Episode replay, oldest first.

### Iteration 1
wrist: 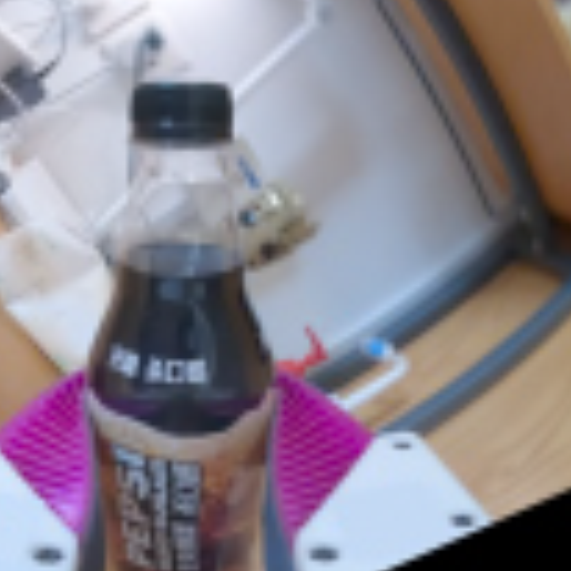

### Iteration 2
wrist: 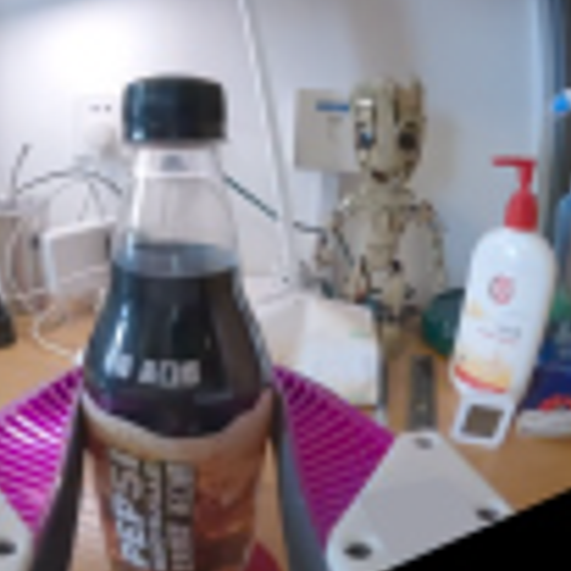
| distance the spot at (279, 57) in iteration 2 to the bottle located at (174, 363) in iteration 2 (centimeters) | 49.6 |
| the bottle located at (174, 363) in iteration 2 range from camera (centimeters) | 10.9 |
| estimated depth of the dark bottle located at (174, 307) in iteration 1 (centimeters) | 10.7 |
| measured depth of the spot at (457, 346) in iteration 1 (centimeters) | 59.2 |
